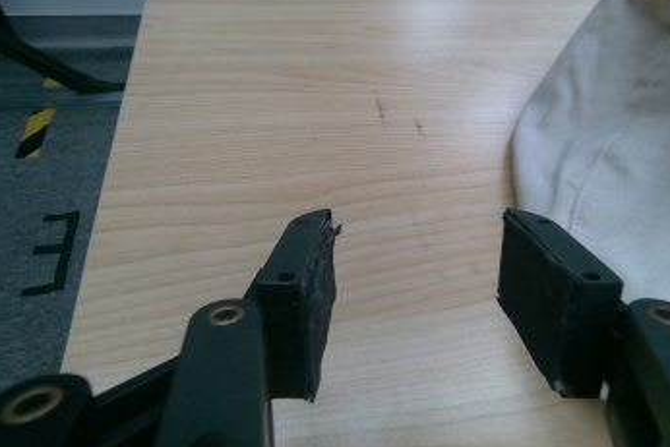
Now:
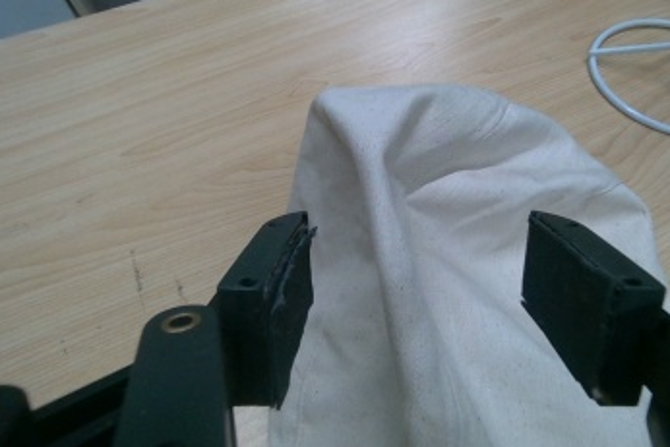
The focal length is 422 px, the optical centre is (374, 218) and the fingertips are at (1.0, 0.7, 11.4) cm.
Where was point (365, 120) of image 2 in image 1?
out of view
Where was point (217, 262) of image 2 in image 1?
[453, 118]
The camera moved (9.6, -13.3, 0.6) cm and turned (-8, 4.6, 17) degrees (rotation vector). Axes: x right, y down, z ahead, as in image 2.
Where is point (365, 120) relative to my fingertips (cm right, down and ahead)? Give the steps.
Same point in image 1: out of view, so can't triangulate
Depth by eye ~ 15.8 cm
Right of the camera = (x - centre x) * depth / focal length = (365 - 374) * 15.8 / 422 = -0.3 cm
Down from the camera = (y - centre y) * depth / focal length = (120 - 218) * 15.8 / 422 = -3.7 cm
Offset = (right, down, depth) - fingertips = (-0.3, -3.7, 15.8) - (1.0, 0.7, 11.4) = (-1.3, -4.4, 4.4) cm
If I closed now, would that point be between the fingertips? no
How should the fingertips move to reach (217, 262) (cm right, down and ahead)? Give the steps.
Same point in image 1: (453, 118)
Lens distortion: small
Without the rotation = (453, 118) rotated by (8, -4.6, -17) degrees = (379, 40)
Disparity in y = 40 - 262 = -222 px
Pixels from centre = 40 - 218 = -178 px
Depth = (focal length * move down - pixels from centre * move ahead) / disparity = (422 * (-13.3) - (-178) * 0.6) / (-222) = (-5612.6 - (-106.8)) / (-222) = -5505.8 / (-222) = 24.8 cm
Right of the camera = (x - centre x) * depth / focal length = (217 - 374) * 24.8 / 422 = -9.2 cm
Down from the camera = (y - centre y) * depth / focal length = (262 - 218) * 24.8 / 422 = 2.6 cm
Offset = (right, down, depth) - fingertips = (-9.2, 2.6, 24.8) - (1.0, 0.7, 11.4) = (-10.2, 1.9, 13.4) cm
If I closed now, would that point be between the fingertips? no
